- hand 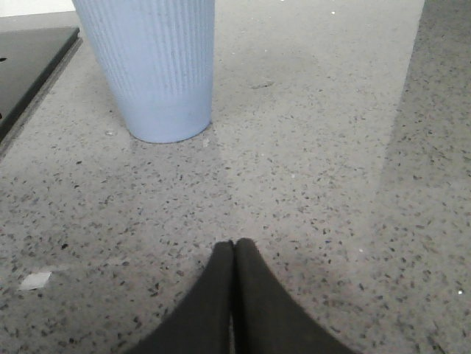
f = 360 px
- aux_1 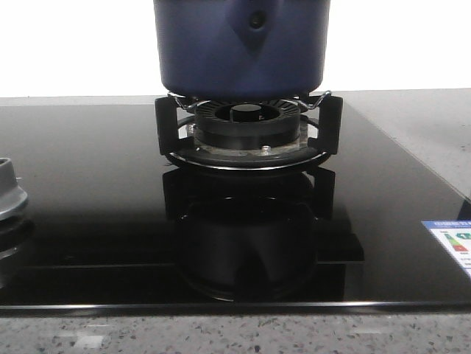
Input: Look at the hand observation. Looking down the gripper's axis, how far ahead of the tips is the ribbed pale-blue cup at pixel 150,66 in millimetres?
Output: 98 millimetres.
